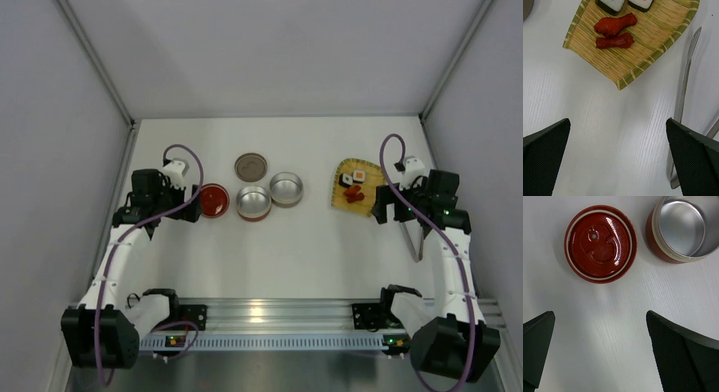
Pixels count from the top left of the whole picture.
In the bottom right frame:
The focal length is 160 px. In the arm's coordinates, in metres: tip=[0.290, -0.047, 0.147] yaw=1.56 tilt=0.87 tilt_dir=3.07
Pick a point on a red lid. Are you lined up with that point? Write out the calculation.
Red lid: pixel (600, 243)
Going straight down, the gripper lands at: (594, 305)
Gap right in the image ~ 0.010 m
Gap up in the image ~ 0.100 m
Image right, in the arm's axes = (cos(yaw), sin(yaw)) = (cos(1.56), sin(1.56)) = (0.011, 1.000)
Image up, in the arm's axes = (-sin(yaw), cos(yaw)) = (-1.000, 0.011)
Move = gap right * image right + gap up * image up = 0.010 * (0.011, 1.000) + 0.100 * (-1.000, 0.011) = (-0.100, 0.011) m
New position = tip + move = (0.290, -0.047) + (-0.100, 0.011) = (0.190, -0.036) m
Distance to move = sqrt((-0.100)**2 + 0.011**2) = 0.101 m
Lined up (within 0.02 m)? 0.101 >= 0.02, so no
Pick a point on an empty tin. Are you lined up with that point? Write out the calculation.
Empty tin: pixel (687, 224)
Going straight down, the gripper lands at: (594, 305)
Gap right in the image ~ 0.164 m
Gap up in the image ~ 0.141 m
Image right, in the arm's axes = (cos(yaw), sin(yaw)) = (cos(1.56), sin(1.56)) = (0.011, 1.000)
Image up, in the arm's axes = (-sin(yaw), cos(yaw)) = (-1.000, 0.011)
Move = gap right * image right + gap up * image up = 0.164 * (0.011, 1.000) + 0.141 * (-1.000, 0.011) = (-0.139, 0.166) m
New position = tip + move = (0.290, -0.047) + (-0.139, 0.166) = (0.151, 0.119) m
Distance to move = sqrt((-0.139)**2 + 0.166**2) = 0.217 m
Lined up (within 0.02 m)? 0.217 >= 0.02, so no
